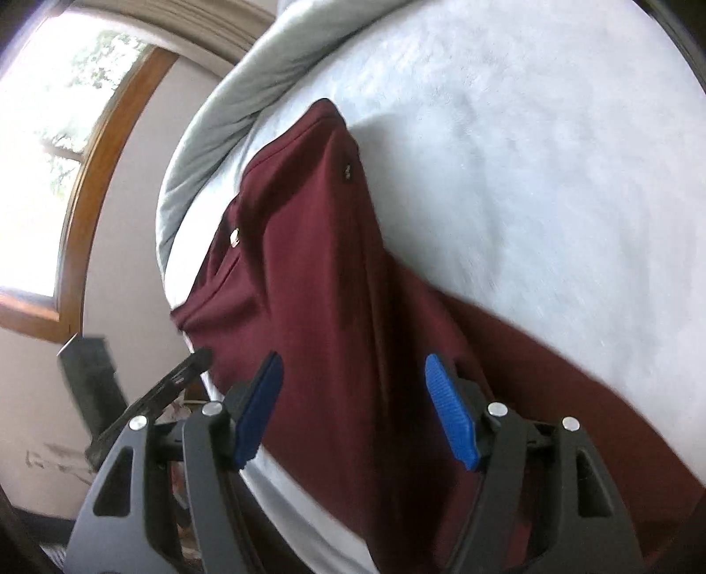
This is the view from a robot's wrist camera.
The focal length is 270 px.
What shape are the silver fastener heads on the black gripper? The silver fastener heads are round.
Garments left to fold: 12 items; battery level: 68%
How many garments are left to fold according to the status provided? 12 items
Quick one: pixel (x=429, y=458) nearer the lens than the spot at (x=317, y=274)? (Y/N) Y
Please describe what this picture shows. A black gripper with blue pads is positioned over a maroon garment lying on pale bedding, with a wood-framed window to the left.
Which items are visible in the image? Maroon garment, pale bedding, window, wall, gripper
